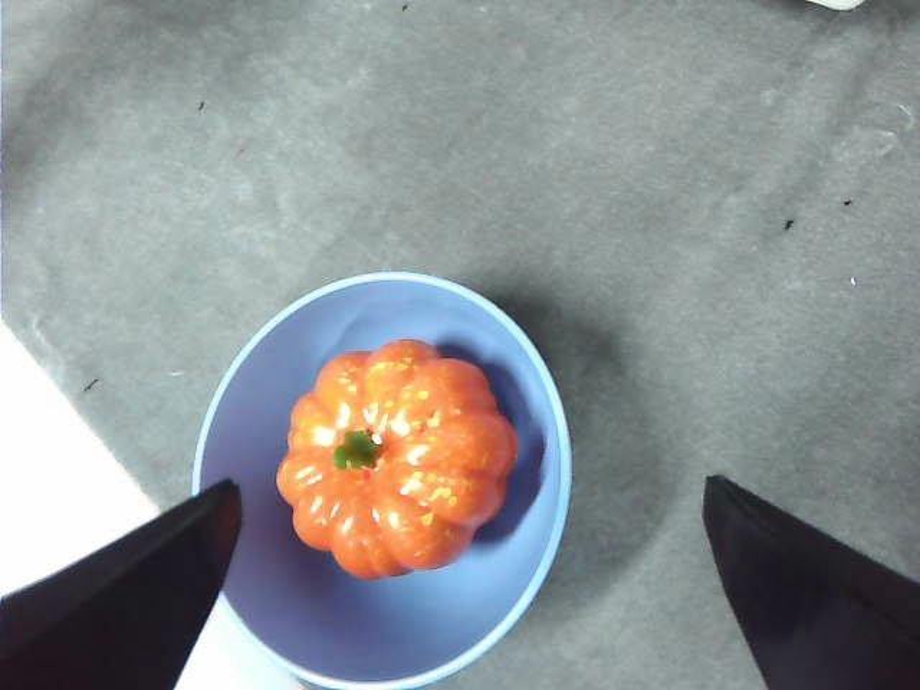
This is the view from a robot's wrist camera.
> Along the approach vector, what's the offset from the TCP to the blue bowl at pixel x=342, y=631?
Approximately 69 mm.
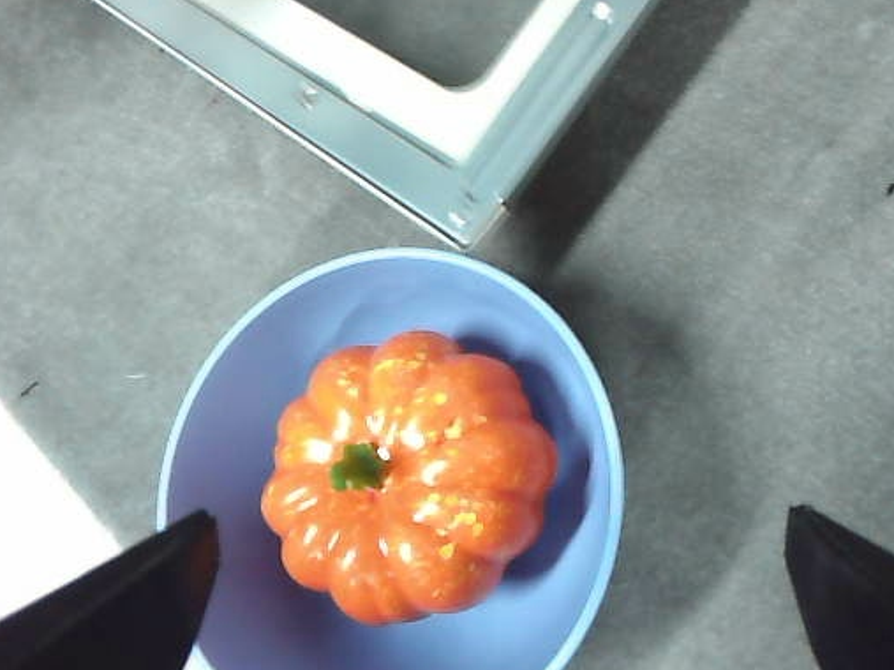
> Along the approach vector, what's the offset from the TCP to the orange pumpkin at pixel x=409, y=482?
Approximately 75 mm.
